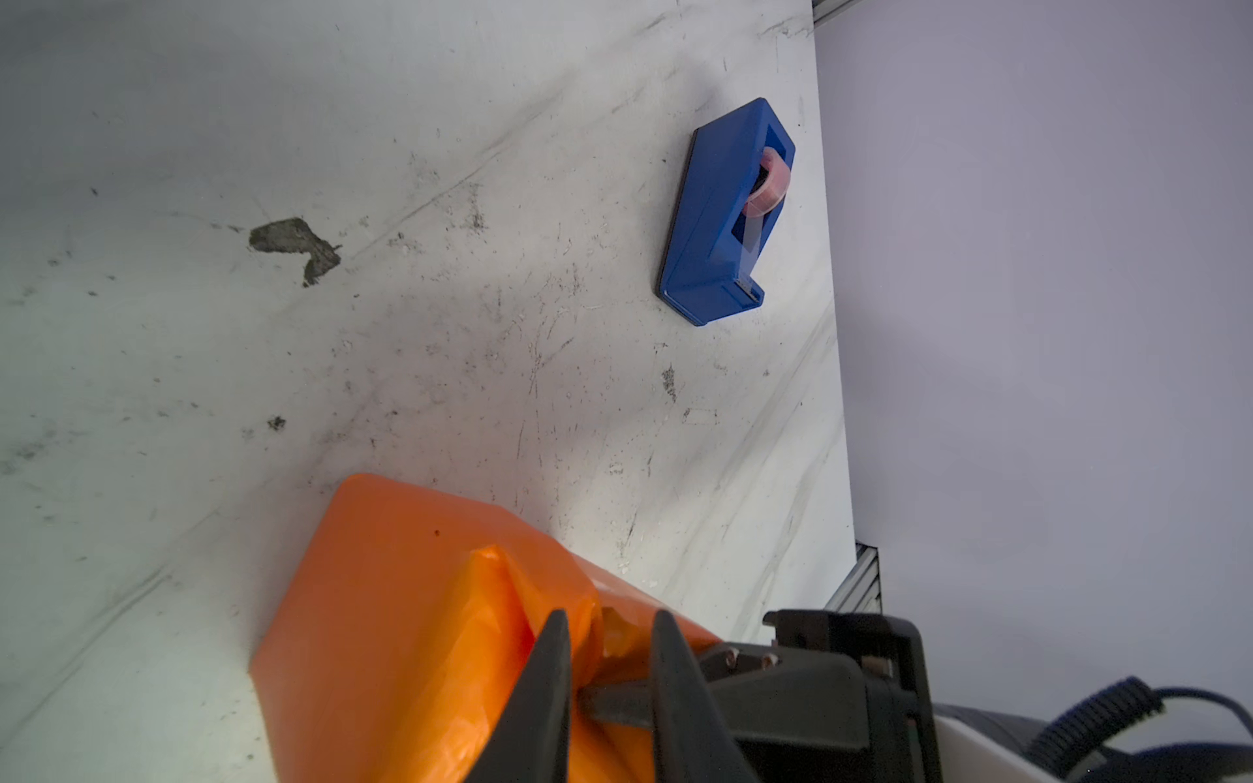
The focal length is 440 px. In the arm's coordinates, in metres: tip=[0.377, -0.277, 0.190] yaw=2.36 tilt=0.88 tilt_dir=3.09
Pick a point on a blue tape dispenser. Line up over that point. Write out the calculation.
Blue tape dispenser: at (737, 177)
Where the gripper would land: (390, 514)
Offset right in the picture ≈ 0.216 m
Offset up in the picture ≈ 0.214 m
Picture right, in the arm's axes = (cos(yaw), sin(yaw)) = (cos(2.36), sin(2.36)) = (-0.710, 0.704)
Picture up, in the arm's axes = (-sin(yaw), cos(yaw)) = (-0.704, -0.710)
Move = offset right × picture right + offset up × picture up = 0.216 × (-0.710, 0.704) + 0.214 × (-0.704, -0.710) = (-0.304, 0.000) m
New position = tip + move = (0.377, -0.277) + (-0.304, 0.000) = (0.073, -0.277) m
Distance to move = √((-0.304)² + 0.000²) = 0.304 m
Lined up before moving (within 0.02 m)? 0.304 ≥ 0.02, so no
